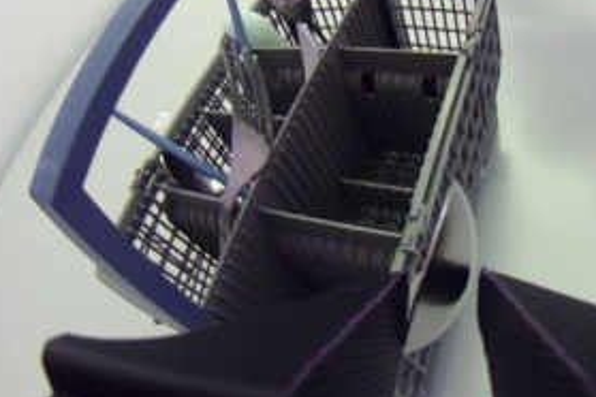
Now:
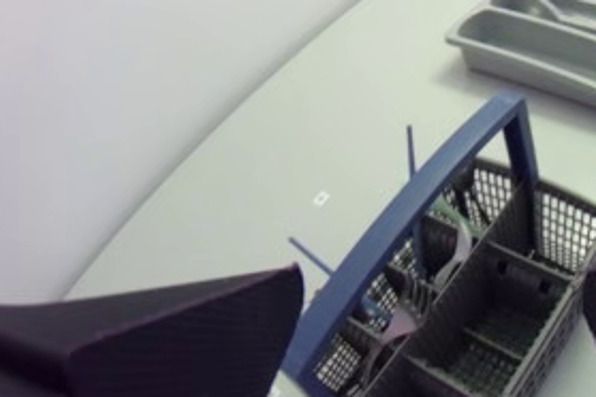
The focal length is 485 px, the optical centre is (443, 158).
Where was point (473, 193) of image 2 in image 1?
[312, 20]
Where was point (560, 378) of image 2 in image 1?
[487, 224]
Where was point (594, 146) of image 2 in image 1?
out of view
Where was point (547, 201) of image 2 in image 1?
out of view
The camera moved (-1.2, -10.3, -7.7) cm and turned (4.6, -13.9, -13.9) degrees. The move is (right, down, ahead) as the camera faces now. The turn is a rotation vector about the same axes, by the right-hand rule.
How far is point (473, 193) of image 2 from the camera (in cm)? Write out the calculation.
Same point in image 1: (312, 20)
Lens distortion: too large to triangulate
Depth ≈ 40.2 cm
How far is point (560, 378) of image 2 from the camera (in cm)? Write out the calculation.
Same point in image 1: (487, 224)
Lens distortion: too large to triangulate
Depth ≈ 36.4 cm
